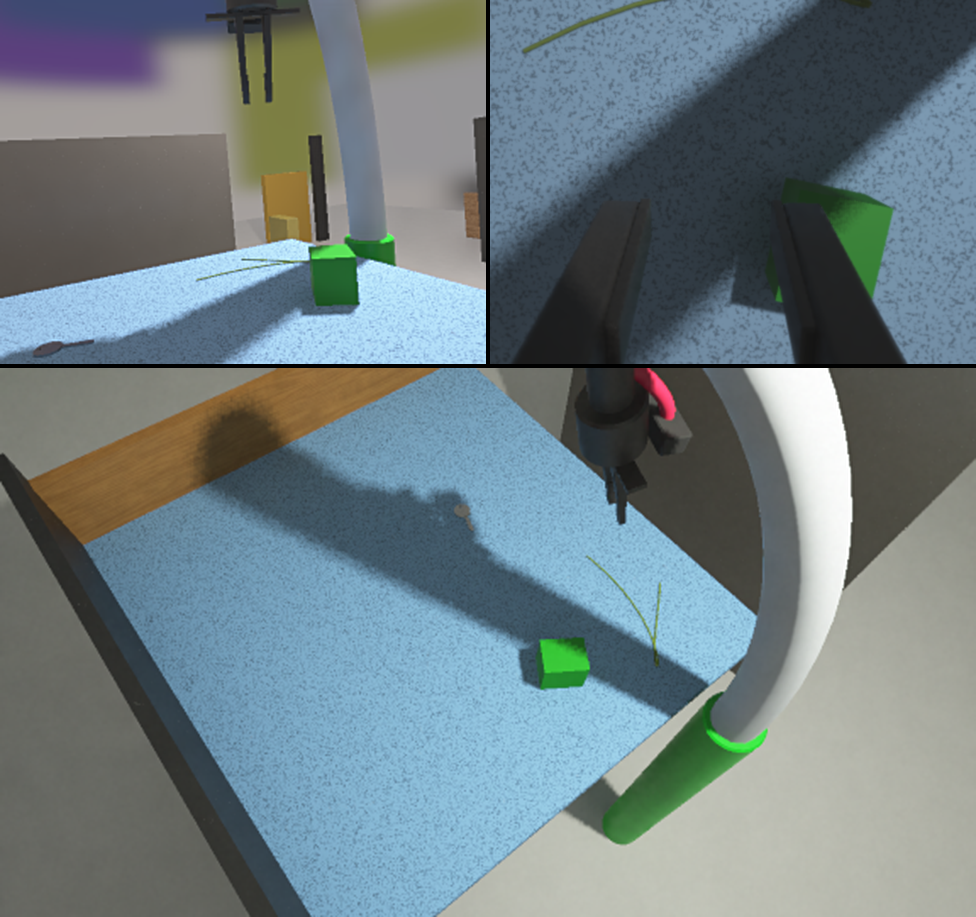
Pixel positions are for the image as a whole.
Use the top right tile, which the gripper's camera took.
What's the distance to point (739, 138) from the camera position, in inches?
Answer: Approximately 14.4 inches.
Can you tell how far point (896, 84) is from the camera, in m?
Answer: Approximately 0.367 metres.
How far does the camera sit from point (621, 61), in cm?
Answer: Approximately 35.7 centimetres.
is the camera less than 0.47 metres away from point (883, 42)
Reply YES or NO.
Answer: YES.
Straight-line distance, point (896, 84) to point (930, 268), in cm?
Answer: Approximately 11.8 centimetres.
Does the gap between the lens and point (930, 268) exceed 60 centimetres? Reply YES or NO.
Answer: NO.
